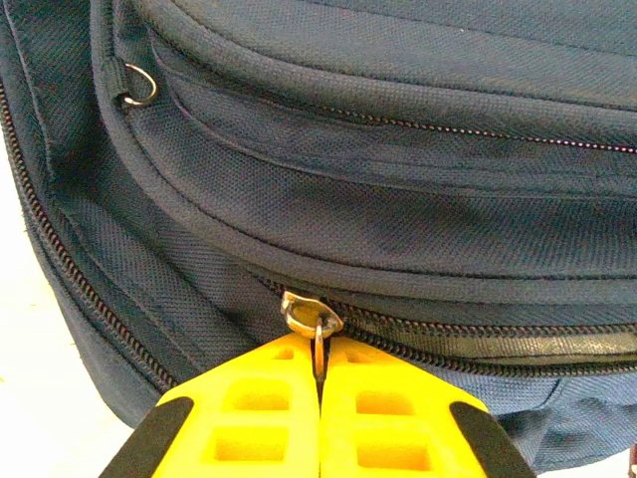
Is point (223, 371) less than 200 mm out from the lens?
Yes
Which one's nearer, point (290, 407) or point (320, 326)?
Point (290, 407)
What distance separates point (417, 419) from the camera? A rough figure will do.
59 mm
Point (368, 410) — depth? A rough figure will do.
69 mm
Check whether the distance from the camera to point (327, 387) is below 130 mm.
Yes
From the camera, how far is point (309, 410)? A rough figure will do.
61 mm
